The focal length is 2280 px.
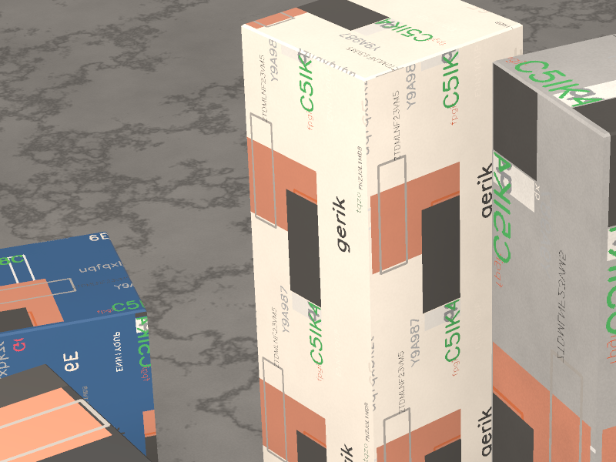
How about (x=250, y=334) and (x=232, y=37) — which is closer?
(x=250, y=334)

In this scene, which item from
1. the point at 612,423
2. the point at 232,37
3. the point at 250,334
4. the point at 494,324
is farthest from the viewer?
the point at 232,37

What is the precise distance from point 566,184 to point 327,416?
16.0 centimetres

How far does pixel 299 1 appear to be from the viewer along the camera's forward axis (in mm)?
1403

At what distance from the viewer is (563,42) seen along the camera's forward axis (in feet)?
4.359

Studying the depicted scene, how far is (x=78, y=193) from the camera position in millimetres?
1171

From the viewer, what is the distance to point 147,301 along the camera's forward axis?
1.064 m

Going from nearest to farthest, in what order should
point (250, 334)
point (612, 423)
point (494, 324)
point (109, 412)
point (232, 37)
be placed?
point (612, 423) < point (494, 324) < point (109, 412) < point (250, 334) < point (232, 37)

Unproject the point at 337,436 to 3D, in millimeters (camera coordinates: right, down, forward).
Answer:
(11, 77, 853)

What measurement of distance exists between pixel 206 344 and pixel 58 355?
0.142 m

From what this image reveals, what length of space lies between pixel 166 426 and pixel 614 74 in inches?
11.70

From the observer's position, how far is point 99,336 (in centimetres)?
89.6

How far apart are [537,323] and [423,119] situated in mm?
81

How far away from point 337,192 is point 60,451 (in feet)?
0.883

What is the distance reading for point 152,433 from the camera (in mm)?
923

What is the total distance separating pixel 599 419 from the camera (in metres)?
0.760

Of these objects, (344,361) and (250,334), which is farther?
(250,334)

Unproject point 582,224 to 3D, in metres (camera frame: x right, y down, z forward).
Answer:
(0.089, -0.002, 0.738)

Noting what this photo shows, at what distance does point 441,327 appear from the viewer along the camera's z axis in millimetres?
837

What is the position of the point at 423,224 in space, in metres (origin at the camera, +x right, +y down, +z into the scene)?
(0.041, -0.002, 0.812)

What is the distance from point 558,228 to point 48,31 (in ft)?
2.214

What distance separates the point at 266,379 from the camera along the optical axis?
88.1 centimetres
